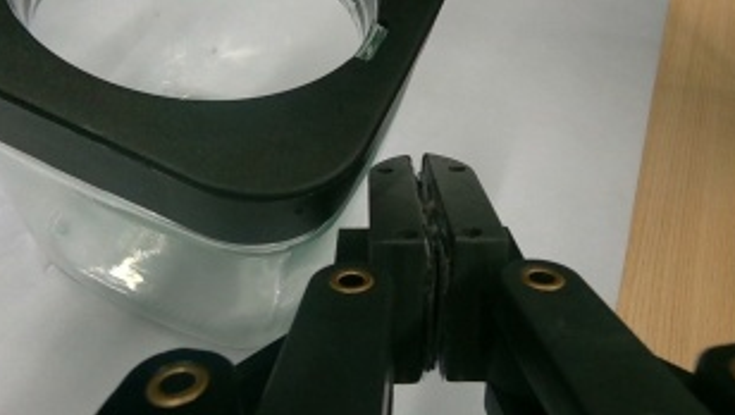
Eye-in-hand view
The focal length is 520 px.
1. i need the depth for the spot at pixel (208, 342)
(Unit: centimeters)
Along the camera's viewing axis, the spot at pixel (208, 342) is 13.8 cm out.
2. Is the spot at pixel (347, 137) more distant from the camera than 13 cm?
No.
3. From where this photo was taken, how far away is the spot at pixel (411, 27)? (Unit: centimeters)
In this image, the depth of the spot at pixel (411, 27) is roughly 8.9 cm.
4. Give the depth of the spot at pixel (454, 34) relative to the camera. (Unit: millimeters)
The distance from the camera to the spot at pixel (454, 34) is 226 mm.
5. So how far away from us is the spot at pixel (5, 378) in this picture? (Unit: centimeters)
From where the picture was taken, the spot at pixel (5, 378) is about 12.3 cm away.
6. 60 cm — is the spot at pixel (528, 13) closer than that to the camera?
Yes.
